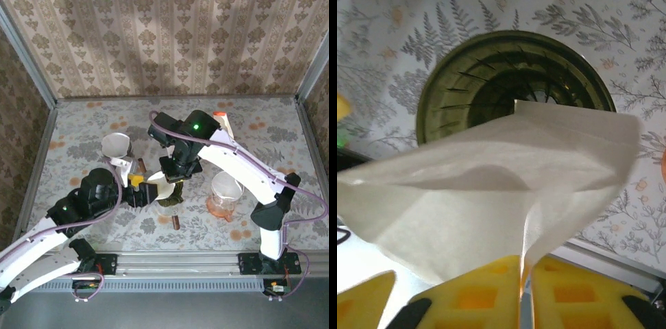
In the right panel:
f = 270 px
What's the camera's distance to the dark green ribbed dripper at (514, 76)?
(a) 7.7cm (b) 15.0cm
(b)
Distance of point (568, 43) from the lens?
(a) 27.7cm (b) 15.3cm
(a)
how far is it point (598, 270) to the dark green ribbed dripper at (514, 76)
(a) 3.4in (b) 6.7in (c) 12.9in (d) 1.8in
(c)
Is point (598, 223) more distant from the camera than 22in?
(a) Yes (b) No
(b)
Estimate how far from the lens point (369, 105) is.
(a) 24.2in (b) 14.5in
(b)
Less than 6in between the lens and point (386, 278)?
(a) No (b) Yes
(b)
